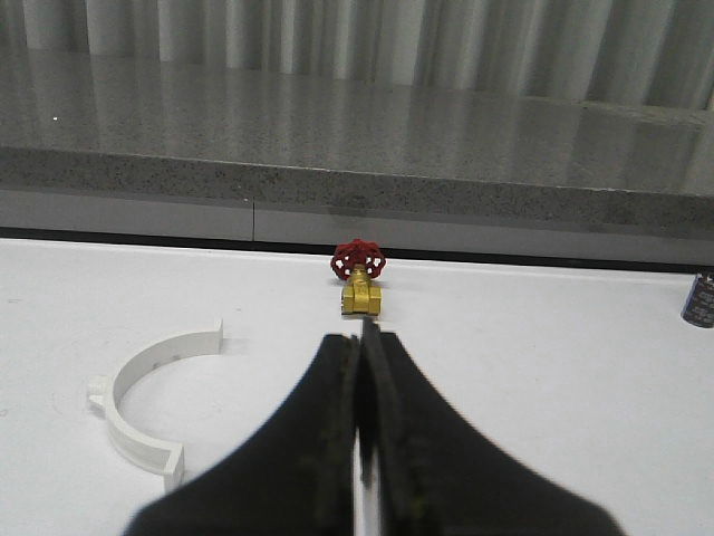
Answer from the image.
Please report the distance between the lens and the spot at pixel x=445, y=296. around 53.6 centimetres
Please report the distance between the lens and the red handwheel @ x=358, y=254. around 52.5 centimetres
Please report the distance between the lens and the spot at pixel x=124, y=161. around 53.7 centimetres
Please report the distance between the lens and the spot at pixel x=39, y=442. around 33.2 centimetres
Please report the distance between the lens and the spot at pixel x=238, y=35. around 102.5 centimetres
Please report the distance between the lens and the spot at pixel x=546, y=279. around 58.8 centimetres
